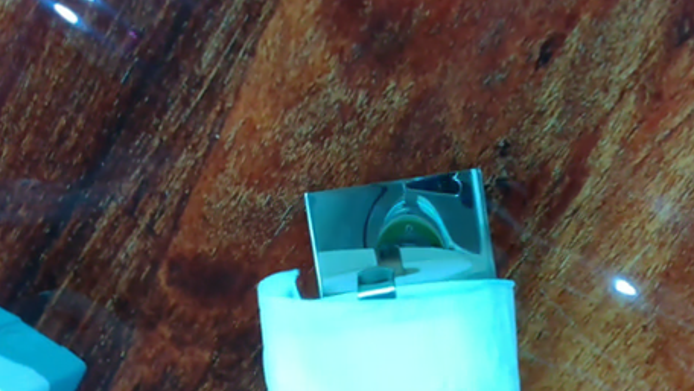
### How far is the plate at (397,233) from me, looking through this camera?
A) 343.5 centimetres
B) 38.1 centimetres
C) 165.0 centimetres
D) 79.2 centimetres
B) 38.1 centimetres

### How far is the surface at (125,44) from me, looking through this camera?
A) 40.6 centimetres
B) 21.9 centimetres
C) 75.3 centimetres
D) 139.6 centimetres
A) 40.6 centimetres

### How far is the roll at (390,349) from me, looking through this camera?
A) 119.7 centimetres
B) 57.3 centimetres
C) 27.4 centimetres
C) 27.4 centimetres

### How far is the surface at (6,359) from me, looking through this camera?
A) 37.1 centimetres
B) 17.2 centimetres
A) 37.1 centimetres

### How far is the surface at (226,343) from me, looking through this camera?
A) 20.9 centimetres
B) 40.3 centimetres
B) 40.3 centimetres

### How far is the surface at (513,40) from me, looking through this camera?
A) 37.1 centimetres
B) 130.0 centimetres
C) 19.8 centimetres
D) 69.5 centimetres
A) 37.1 centimetres

